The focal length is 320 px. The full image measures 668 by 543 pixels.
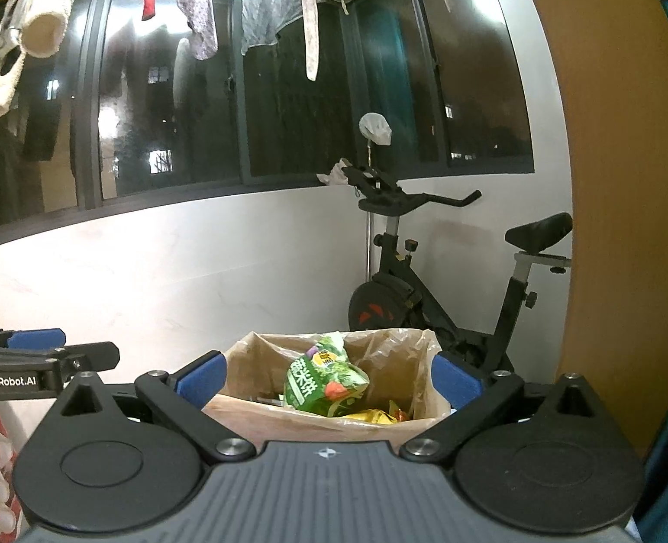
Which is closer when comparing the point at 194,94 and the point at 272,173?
the point at 194,94

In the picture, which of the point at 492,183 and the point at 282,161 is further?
the point at 282,161

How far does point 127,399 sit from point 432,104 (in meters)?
1.966

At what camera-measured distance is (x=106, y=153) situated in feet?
3.602

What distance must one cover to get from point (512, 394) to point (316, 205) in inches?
61.79

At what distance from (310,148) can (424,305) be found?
109.1 centimetres

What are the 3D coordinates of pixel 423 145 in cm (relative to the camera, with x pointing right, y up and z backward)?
(53.3, 75.2, -177.7)

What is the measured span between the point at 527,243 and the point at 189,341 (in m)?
1.295

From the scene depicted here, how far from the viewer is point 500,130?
1315 millimetres

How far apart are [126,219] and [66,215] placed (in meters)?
0.305

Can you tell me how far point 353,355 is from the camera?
1.575ft

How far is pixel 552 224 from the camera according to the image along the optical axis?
0.742m

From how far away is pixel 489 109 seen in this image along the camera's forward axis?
133.1 cm

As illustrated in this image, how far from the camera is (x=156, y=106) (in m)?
1.218

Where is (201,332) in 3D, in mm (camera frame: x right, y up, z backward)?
(-552, -256, -1261)

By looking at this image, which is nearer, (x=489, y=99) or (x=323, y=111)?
(x=489, y=99)

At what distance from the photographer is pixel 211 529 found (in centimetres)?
3.3

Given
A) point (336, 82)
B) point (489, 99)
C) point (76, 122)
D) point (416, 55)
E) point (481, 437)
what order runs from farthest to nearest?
1. point (336, 82)
2. point (416, 55)
3. point (489, 99)
4. point (76, 122)
5. point (481, 437)

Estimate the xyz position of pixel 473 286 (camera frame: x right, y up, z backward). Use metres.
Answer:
(0.653, -0.066, -1.413)

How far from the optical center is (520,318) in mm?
1197

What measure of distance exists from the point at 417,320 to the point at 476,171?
822mm

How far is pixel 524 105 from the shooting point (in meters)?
1.149

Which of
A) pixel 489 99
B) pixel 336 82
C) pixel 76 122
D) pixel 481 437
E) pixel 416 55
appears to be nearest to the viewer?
pixel 481 437
